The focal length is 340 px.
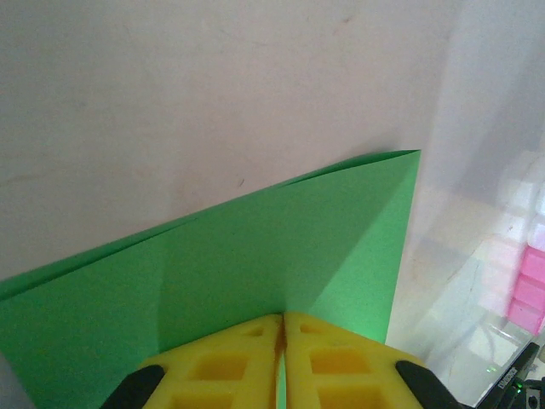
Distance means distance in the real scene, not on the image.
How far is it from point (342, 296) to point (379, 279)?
0.70 inches

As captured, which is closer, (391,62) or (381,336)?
(391,62)

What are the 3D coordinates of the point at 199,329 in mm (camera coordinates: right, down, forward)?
(-16, 28, 75)

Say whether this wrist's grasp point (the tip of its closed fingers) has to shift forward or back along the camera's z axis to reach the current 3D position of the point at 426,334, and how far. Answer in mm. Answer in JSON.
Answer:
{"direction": "forward", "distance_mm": 77}

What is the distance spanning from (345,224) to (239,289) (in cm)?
3.5

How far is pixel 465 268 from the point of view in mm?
174

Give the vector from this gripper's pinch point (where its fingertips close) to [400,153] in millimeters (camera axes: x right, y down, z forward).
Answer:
(36, -50, 5)

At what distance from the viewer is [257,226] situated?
74 millimetres

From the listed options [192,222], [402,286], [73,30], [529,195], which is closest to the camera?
[73,30]

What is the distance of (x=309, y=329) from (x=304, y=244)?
0.81 inches

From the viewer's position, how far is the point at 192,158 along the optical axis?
2.37 inches

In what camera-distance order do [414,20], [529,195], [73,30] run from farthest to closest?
[529,195]
[414,20]
[73,30]

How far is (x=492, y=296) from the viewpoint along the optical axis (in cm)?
23.1

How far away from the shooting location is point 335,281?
100mm

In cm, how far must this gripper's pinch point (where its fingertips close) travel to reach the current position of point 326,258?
2.4

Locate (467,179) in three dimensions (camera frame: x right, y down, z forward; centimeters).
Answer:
(8.0, -1.0, 13.7)

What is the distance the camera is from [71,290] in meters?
0.054

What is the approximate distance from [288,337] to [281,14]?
6.6cm

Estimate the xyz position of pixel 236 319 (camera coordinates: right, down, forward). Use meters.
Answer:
(-0.009, 0.028, 0.081)

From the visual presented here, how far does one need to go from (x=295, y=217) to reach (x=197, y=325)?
0.108ft

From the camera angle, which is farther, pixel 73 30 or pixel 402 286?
pixel 402 286

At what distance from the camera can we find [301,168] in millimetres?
78

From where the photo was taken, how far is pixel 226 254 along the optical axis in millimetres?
72

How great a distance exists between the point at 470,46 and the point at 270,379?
112 millimetres

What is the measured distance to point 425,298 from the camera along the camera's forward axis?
6.02 inches

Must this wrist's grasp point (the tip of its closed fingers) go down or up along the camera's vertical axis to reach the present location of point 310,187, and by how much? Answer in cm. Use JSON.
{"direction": "up", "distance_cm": 3.9}

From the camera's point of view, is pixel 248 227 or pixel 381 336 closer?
pixel 248 227
